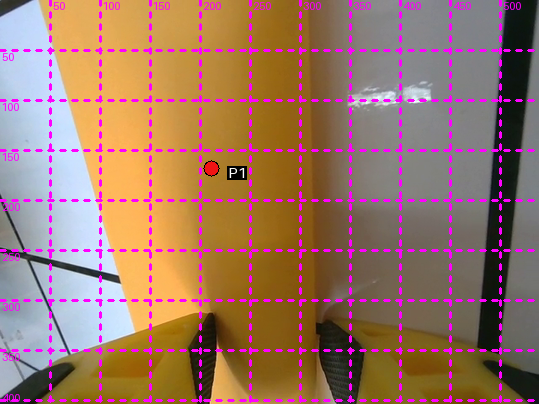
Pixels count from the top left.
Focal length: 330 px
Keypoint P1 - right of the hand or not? no
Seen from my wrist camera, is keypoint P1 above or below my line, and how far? up by 4.7 centimeters
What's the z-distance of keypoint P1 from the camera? ~7.4 centimeters
